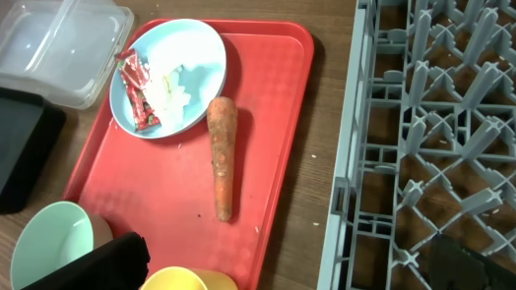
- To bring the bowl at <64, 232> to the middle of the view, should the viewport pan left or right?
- left
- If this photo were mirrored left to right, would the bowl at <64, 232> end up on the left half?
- no
